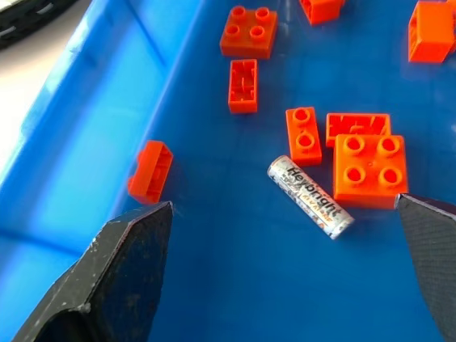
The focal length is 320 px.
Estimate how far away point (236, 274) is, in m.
0.148
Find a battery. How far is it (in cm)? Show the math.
Location: (311, 197)
Edges: (274, 160), (344, 230)
Span in pixels = sqrt((344 - 274)**2 + (230 - 160)**2) = 99 px
True span ~ 4.6 cm
Depth = focal length * true span / span in pixels = 320 * 4.6 / 99 = 14.9 cm
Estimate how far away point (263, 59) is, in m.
0.194
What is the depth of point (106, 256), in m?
0.065
